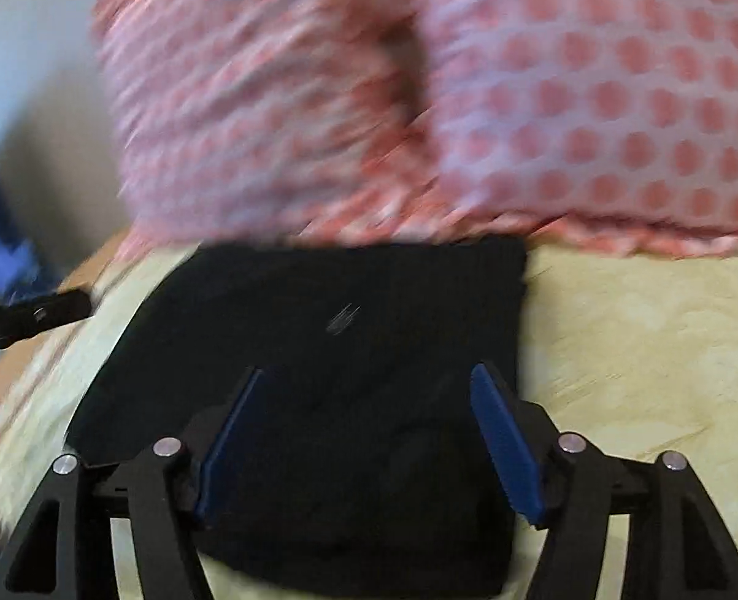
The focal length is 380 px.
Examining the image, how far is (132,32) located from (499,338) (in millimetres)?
572

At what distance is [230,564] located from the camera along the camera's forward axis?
0.147m

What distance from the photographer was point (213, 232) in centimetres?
43.3

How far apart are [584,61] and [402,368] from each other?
24.6cm

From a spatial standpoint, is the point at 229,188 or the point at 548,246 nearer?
the point at 548,246

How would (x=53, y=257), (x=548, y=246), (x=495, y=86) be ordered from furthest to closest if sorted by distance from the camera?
(x=53, y=257) → (x=548, y=246) → (x=495, y=86)

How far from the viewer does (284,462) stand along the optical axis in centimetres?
17.5

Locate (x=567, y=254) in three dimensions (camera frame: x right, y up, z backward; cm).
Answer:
(15.7, 3.4, -26.9)

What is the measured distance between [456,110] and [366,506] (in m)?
0.304

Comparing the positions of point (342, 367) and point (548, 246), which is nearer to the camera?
point (342, 367)

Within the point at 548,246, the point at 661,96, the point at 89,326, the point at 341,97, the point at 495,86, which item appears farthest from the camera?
the point at 89,326

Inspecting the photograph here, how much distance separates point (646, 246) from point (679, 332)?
9.0 cm

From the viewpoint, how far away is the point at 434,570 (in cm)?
11.8

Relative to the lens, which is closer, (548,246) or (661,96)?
(661,96)

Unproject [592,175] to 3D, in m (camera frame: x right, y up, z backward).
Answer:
(0.174, 0.094, -0.245)

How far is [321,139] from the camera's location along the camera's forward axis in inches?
13.59

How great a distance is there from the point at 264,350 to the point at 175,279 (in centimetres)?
14.6

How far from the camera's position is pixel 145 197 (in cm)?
44.8

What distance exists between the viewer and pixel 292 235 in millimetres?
382

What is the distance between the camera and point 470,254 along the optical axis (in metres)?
0.239

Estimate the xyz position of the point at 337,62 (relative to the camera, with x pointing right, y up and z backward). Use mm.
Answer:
(-32, 230, -317)

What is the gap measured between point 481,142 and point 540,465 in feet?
0.912

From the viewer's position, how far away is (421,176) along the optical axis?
1.176 ft
